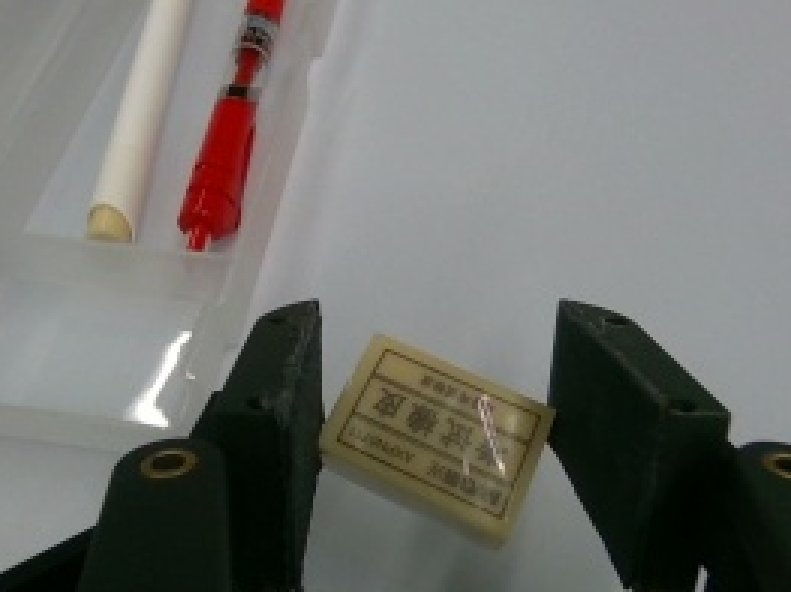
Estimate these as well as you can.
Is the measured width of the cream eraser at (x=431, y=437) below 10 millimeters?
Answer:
No.
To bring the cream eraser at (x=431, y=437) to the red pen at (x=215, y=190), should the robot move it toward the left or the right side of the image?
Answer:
Left.
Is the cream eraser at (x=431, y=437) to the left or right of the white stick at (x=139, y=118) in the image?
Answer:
Right.
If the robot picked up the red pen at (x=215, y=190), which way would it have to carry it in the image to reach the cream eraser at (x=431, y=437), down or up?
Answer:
Down.
